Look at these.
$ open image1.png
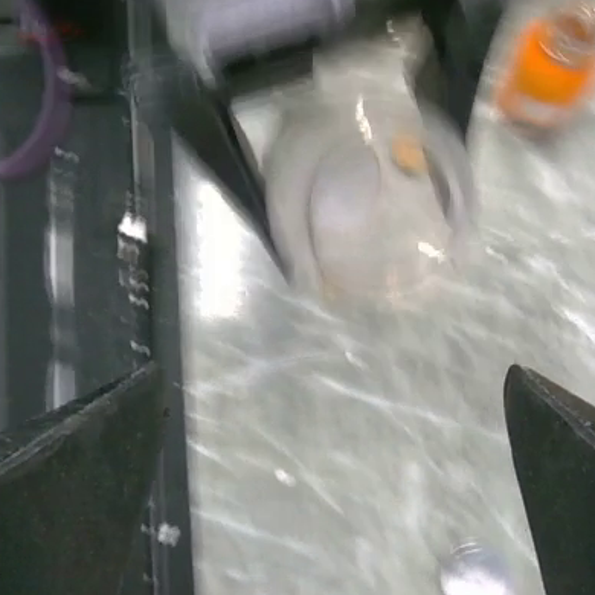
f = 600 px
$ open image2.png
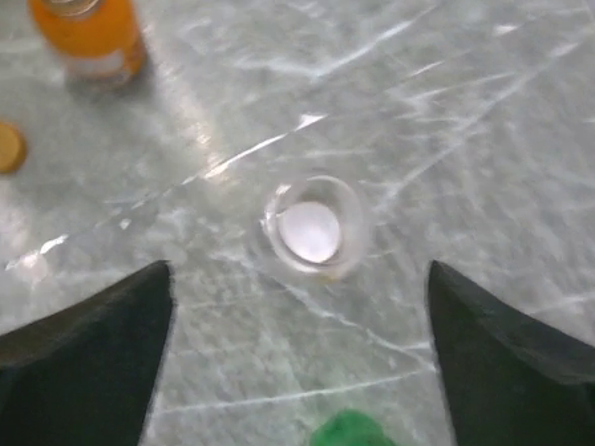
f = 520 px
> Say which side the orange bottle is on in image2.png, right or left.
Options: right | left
left
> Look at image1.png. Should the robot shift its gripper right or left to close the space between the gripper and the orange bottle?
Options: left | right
right
